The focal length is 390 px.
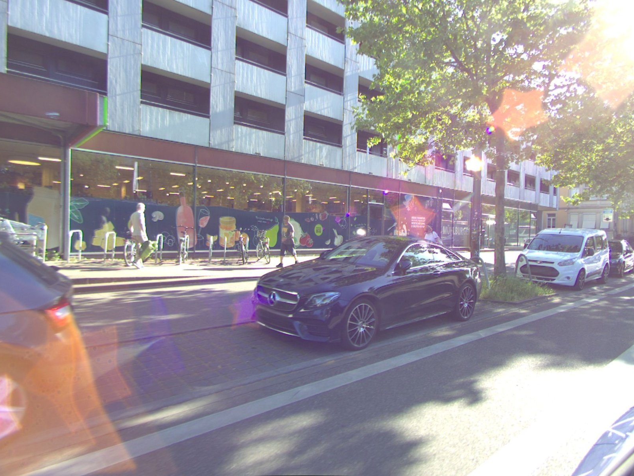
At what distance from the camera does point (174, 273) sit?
9.98 meters

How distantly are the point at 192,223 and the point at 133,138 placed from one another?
328 cm

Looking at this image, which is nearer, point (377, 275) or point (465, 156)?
point (377, 275)

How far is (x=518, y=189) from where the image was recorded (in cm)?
3742

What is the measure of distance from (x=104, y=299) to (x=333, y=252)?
174 inches

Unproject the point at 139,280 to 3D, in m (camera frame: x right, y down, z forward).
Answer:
(-4.17, 0.96, 9.12)

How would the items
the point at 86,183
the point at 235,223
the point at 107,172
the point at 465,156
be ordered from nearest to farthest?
the point at 235,223 → the point at 107,172 → the point at 86,183 → the point at 465,156

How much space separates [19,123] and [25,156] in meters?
2.78

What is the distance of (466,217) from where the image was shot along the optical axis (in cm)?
2866

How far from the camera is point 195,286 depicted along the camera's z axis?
9.09 metres

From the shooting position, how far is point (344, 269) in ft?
18.0

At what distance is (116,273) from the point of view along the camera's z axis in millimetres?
9104

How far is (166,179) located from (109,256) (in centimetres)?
734

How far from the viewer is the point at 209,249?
14198mm

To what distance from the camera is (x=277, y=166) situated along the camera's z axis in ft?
53.2

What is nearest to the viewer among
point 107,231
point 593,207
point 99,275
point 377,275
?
point 377,275

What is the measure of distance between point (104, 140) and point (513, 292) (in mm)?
12079

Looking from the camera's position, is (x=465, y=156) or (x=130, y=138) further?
(x=465, y=156)

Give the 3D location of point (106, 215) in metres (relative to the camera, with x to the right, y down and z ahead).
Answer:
(-6.49, -0.66, 11.92)

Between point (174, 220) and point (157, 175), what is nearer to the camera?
point (174, 220)

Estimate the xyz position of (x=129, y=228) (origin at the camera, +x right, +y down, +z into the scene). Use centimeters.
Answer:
(-516, -24, 1065)

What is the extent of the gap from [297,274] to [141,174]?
534 inches

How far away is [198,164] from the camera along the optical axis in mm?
13821
